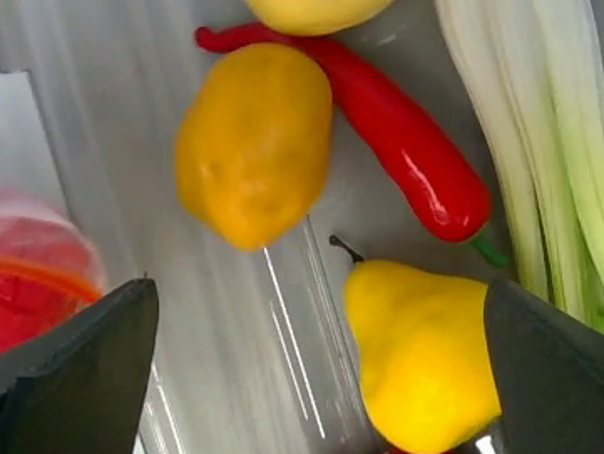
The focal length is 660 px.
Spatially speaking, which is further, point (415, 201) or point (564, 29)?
point (415, 201)

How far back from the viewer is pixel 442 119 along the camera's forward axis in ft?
0.980

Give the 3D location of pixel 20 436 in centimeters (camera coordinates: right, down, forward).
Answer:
(-3.5, 2.6, 8.4)

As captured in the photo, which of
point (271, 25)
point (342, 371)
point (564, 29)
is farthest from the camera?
point (342, 371)

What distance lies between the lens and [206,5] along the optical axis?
1.043 feet

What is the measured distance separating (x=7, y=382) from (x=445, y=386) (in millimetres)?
187

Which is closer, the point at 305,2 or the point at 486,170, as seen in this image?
the point at 305,2

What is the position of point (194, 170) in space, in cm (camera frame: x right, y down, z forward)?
(-4.3, -2.3, 26.7)

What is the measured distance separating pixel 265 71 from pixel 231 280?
4.81 inches

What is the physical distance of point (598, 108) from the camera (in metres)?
0.246

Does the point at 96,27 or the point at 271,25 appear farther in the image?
the point at 96,27

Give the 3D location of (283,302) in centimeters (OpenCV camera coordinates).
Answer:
(-0.9, 3.8, 33.1)

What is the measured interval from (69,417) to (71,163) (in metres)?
0.169

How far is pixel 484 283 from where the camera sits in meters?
0.272

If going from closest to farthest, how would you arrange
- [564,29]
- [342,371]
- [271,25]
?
[564,29]
[271,25]
[342,371]

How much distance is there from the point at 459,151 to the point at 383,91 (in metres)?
0.041

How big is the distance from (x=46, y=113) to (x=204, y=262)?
0.120 m

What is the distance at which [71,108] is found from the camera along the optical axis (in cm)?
25.1

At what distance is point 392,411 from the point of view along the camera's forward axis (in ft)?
0.838

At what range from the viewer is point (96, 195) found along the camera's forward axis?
0.255 metres

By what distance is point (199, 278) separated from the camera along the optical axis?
1.123 feet

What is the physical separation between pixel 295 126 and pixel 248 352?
0.136 metres

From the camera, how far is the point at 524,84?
24.9 cm
